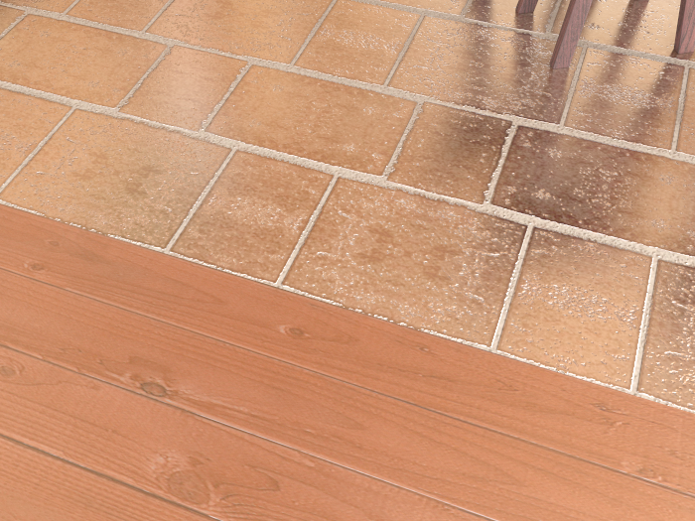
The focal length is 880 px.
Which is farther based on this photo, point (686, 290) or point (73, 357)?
point (686, 290)

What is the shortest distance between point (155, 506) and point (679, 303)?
126 centimetres

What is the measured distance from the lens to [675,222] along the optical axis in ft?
7.42

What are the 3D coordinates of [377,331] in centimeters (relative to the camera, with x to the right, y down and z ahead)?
(7, 16, 201)

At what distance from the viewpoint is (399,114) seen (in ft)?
8.28

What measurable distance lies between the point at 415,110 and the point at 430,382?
3.03 ft

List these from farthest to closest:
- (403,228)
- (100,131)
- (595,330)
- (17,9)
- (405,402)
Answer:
1. (17,9)
2. (100,131)
3. (403,228)
4. (595,330)
5. (405,402)

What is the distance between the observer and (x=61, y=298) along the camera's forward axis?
80.7 inches

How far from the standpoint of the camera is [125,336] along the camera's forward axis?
6.51ft

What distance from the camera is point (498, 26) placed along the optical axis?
2.83 meters

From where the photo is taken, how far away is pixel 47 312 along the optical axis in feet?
6.64

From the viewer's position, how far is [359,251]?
217 cm

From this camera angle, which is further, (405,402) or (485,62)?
(485,62)

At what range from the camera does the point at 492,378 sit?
194cm

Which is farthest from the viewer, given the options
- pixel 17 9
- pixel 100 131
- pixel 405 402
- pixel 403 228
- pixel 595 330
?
pixel 17 9

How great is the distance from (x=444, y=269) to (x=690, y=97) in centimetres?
101

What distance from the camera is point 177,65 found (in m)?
2.66

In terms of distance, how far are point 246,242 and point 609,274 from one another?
88 cm

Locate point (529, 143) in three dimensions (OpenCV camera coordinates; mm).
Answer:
(500, -324, 2454)

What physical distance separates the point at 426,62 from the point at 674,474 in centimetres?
142

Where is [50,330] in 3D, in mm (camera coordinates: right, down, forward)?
(-682, 162, 1987)

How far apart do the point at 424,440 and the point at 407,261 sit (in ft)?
1.59
